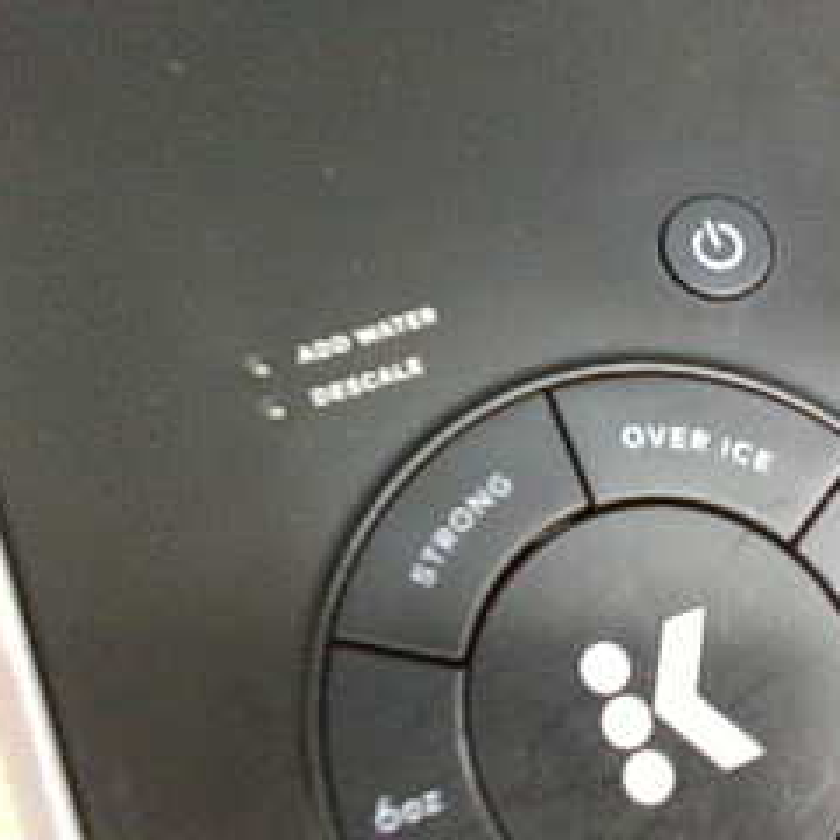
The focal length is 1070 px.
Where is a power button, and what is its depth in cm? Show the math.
Position in the image: (719, 253)
Edge pixels: (663, 248), (771, 248)
Apparent span = 771 − 663 = 108 px
Real span ≈ 1.2 cm
Depth = focal length × real span ÷ apparent span = 1070 × 1.2 ÷ 108 = 11.9 cm
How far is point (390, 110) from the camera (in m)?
0.117
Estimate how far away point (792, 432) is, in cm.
10.9
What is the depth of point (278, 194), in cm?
11.4
